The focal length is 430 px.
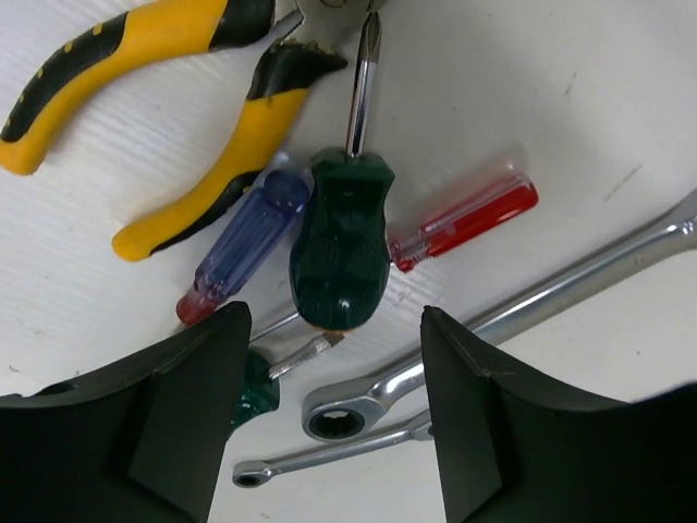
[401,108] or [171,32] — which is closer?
[171,32]

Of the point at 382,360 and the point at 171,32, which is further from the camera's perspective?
the point at 382,360

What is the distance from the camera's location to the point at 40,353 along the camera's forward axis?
186 mm

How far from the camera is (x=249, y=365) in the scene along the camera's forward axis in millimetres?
180

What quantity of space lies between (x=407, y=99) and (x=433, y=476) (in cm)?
24.0

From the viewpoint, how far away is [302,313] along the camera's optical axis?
0.14m

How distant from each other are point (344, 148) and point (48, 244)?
0.11 metres

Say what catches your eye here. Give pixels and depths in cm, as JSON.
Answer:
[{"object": "long wrench", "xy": [545, 300], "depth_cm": 18.5}, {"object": "stubby green screwdriver", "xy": [340, 256], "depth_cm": 13.3}, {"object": "short wrench", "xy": [326, 457], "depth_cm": 24.4}]

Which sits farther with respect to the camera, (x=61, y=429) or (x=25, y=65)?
(x=25, y=65)

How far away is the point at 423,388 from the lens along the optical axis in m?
0.22

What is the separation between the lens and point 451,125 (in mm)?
138

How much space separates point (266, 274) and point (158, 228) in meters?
0.04

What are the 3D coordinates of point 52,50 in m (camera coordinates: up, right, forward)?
(0.059, -0.082, 0.117)

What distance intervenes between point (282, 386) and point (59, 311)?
10.2cm

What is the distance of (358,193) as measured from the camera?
12.9cm

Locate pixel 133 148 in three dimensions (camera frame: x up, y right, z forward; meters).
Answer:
(0.037, -0.068, 0.135)

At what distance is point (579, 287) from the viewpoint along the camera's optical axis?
7.13 inches

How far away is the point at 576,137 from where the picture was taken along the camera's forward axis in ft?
0.47
